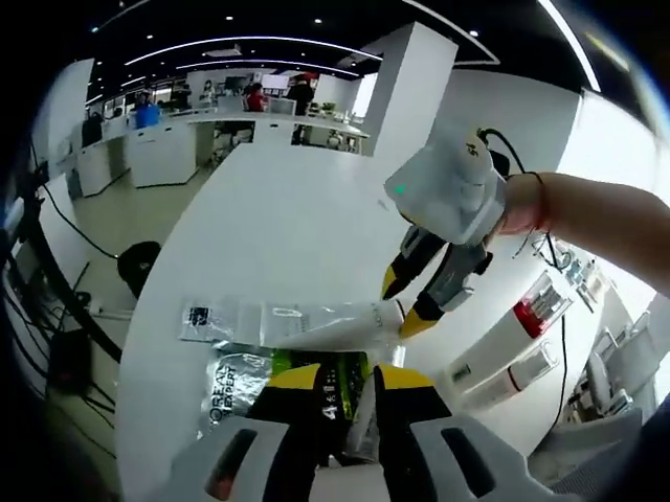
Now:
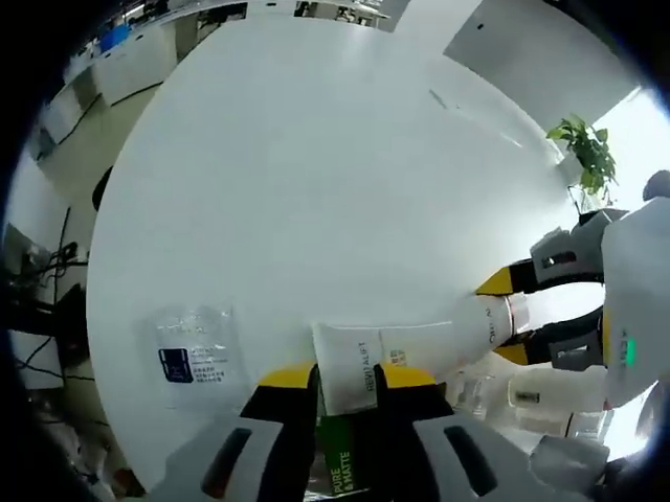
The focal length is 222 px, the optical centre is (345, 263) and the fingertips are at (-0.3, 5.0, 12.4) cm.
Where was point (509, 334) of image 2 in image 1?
[400, 320]
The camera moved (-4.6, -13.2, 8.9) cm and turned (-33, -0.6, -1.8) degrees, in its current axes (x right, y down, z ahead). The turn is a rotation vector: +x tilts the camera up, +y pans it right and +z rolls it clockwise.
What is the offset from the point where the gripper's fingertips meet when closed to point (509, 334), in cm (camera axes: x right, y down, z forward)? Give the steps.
Match in image 1: (400, 320)
Lens distortion: too large to triangulate
Depth ≈ 13.4 cm
Right of the camera ≈ 13.1 cm
Down from the camera ≈ 5.6 cm
From the fingertips = (right, down, depth) - fingertips = (13.1, 5.6, 13.4) - (-0.3, 5.0, 12.4) = (13.4, 0.6, 1.0) cm
Between the fingers? no
